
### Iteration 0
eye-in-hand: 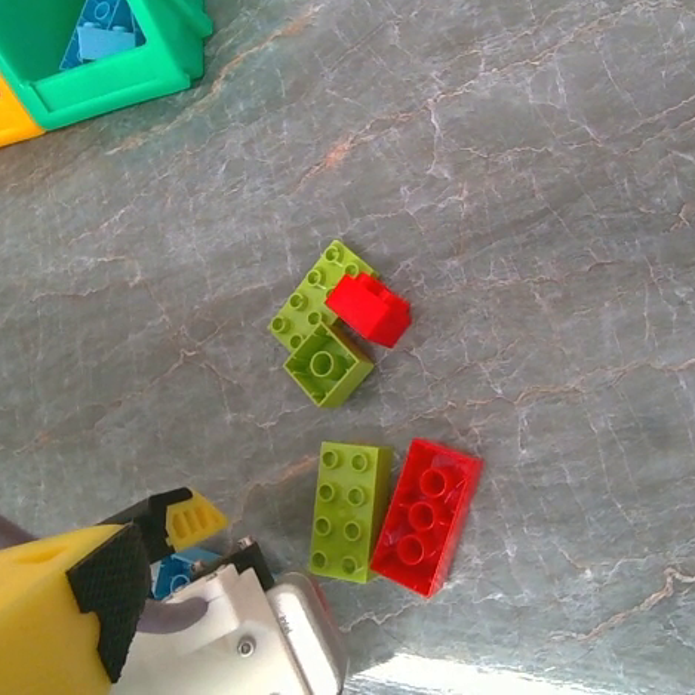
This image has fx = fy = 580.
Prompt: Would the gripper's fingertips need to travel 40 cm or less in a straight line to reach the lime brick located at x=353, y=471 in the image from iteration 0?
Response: yes

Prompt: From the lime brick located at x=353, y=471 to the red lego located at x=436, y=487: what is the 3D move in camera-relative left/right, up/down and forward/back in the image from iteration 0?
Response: 4.0 cm right / 0.5 cm down / 1.2 cm back


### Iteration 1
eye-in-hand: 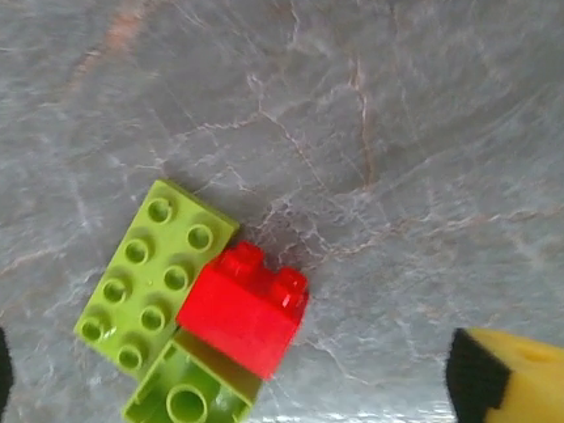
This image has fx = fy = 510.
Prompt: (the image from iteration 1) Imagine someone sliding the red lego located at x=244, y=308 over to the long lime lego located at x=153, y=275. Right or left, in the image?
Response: left

